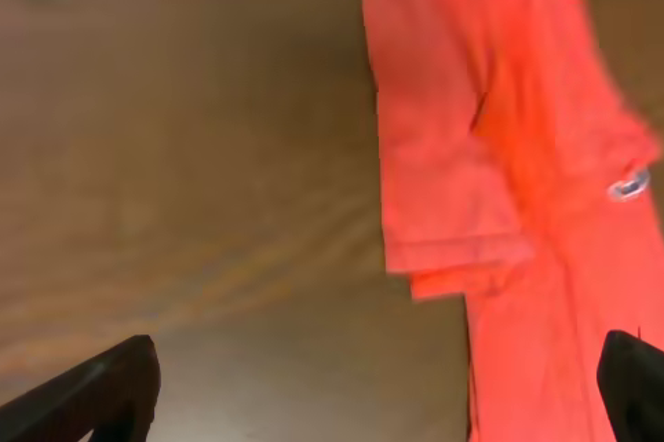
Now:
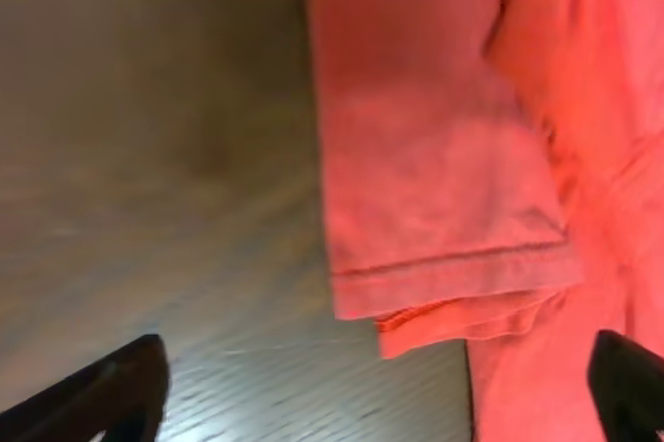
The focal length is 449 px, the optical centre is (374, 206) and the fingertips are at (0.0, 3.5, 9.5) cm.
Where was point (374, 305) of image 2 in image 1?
[410, 264]
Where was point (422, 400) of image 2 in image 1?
[436, 330]
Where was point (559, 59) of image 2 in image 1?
[513, 133]
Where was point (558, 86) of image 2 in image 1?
[513, 146]
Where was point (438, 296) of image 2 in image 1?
[447, 262]
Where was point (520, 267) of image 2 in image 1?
[494, 247]
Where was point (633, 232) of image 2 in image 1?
[565, 235]
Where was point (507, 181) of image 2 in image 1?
[485, 198]
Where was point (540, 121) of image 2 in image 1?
[504, 167]
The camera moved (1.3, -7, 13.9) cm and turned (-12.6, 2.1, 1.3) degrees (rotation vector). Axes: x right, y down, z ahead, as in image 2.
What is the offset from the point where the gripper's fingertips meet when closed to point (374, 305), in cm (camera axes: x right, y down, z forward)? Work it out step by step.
Same point in image 1: (410, 264)
Lens distortion: small
Without the rotation = (410, 264) rotated by (12.6, -2.1, -1.3) degrees = (393, 164)
Parallax in y = 164 − 305 = -141 px
Pixels from centre = 164 − 206 = -42 px
Depth = (focal length × move down − pixels from centre × move ahead) / parallax = (449 × (-7) − (-42) × 13.9) / (-141) = (-3143 − (-583.8)) / (-141) = -2559.2 / (-141) = 18.2 cm
Right of the camera = (x − centre x) × depth / focal length = (374 − 374) × 18.2 / 449 = 0.0 cm
Down from the camera = (y − centre y) × depth / focal length = (305 − 206) × 18.2 / 449 = 4.0 cm
From the fingertips = (right, down, depth) − fingertips = (0.0, 4.0, 18.2) − (0.0, 3.5, 9.5) = (0.0, 0.5, 8.7) cm
Is that point where the fingertips would close? no
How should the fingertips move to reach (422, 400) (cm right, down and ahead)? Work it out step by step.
Same point in image 1: (436, 330)
Lens distortion: small
Without the rotation = (436, 330) rotated by (12.6, -2.1, -1.3) degrees = (419, 227)
Parallax in y = 227 − 400 = -173 px
Pixels from centre = 227 − 206 = 21 px
Depth = (focal length × move down − pixels from centre × move ahead) / parallax = (449 × (-7) − 21 × 13.9) / (-173) = (-3143 − 291.9) / (-173) = -3434.9 / (-173) = 19.9 cm
Right of the camera = (x − centre x) × depth / focal length = (422 − 374) × 19.9 / 449 = 2.1 cm
Down from the camera = (y − centre y) × depth / focal length = (400 − 206) × 19.9 / 449 = 8.6 cm
From the fingertips = (right, down, depth) − fingertips = (2.1, 8.6, 19.9) − (0.0, 3.5, 9.5) = (2.1, 5.1, 10.4) cm
Is that point where the fingertips would close? no
